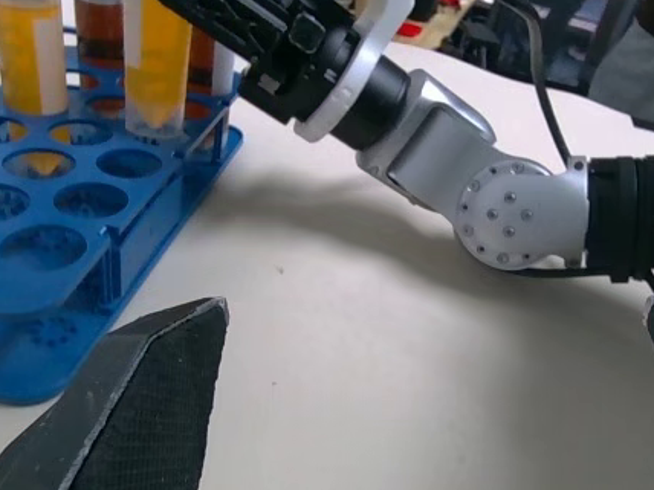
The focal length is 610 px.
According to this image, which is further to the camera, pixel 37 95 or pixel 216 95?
pixel 216 95

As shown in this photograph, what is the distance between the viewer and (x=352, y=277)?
12.07 inches

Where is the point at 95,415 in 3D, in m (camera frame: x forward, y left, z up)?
(0.065, 0.024, -0.018)

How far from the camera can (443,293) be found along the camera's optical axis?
30.7 centimetres

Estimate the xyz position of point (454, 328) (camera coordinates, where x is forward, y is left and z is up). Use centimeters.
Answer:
(28.5, -6.2, -4.1)

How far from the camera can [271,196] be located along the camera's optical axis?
36.0cm

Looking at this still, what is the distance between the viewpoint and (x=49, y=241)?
236 millimetres

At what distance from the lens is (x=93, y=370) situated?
0.239 feet

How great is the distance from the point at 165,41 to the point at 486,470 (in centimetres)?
22.9

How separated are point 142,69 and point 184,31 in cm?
2.6

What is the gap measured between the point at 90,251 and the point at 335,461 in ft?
0.386

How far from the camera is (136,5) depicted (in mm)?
270

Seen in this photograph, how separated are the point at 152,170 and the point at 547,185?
18.9 centimetres

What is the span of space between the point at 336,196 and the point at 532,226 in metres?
0.127

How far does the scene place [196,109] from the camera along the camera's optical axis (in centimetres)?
34.6

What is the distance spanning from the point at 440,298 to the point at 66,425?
0.253 metres

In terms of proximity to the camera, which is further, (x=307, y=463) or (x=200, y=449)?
(x=307, y=463)

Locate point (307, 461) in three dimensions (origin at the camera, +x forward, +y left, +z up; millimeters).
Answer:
(214, 7, -78)

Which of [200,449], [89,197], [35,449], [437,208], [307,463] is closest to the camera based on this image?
[35,449]

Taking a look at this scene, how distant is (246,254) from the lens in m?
0.311

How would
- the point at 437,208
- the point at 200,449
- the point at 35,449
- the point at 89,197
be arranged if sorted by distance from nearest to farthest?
1. the point at 35,449
2. the point at 200,449
3. the point at 89,197
4. the point at 437,208

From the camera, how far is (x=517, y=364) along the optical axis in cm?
27.1

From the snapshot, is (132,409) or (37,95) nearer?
(132,409)
